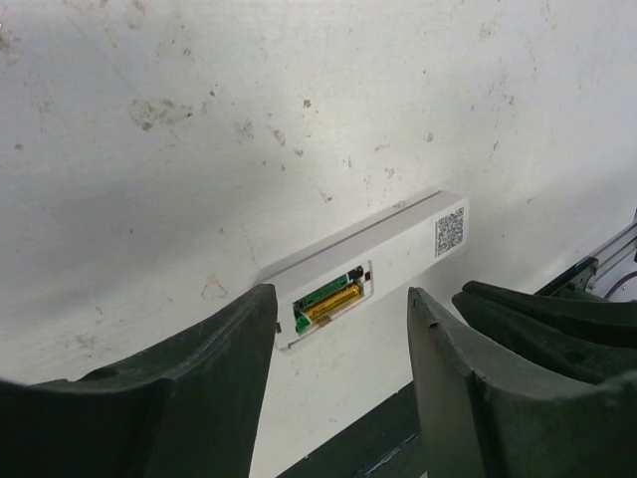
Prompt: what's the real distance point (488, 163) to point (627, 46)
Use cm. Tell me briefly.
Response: approx 23.7 centimeters

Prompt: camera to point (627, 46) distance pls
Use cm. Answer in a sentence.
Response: That's 39.3 centimeters.

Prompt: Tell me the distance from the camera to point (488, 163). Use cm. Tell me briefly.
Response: Looks like 30.7 centimeters.

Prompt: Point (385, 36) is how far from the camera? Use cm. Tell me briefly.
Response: Roughly 21.4 centimeters from the viewpoint.

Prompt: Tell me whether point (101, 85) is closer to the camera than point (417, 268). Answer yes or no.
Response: Yes

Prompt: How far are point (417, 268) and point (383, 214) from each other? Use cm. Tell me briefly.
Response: Straight line: 3.9 centimeters.

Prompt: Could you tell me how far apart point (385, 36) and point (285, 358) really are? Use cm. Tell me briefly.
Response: About 17.9 centimeters, straight-line.

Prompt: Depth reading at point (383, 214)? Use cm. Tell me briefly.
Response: Maybe 25.6 centimeters.

